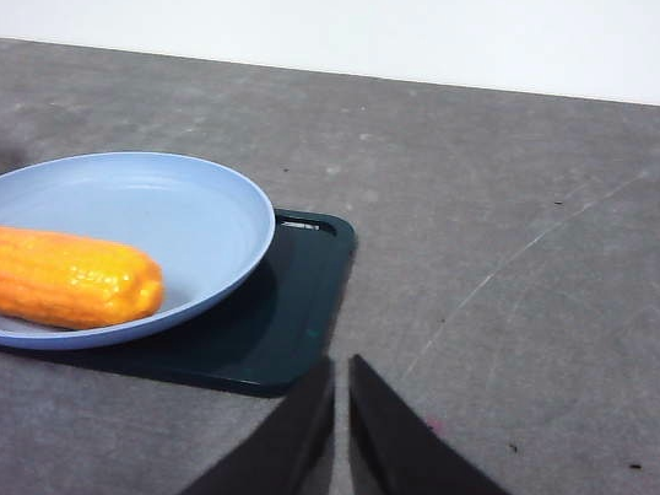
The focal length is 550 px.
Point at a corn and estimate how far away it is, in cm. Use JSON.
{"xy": [38, 276], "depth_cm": 26.7}
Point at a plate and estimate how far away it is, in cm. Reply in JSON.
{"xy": [194, 213], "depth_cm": 39.0}
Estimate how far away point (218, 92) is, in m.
0.64
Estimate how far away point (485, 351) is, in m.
0.31
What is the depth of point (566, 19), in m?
0.65
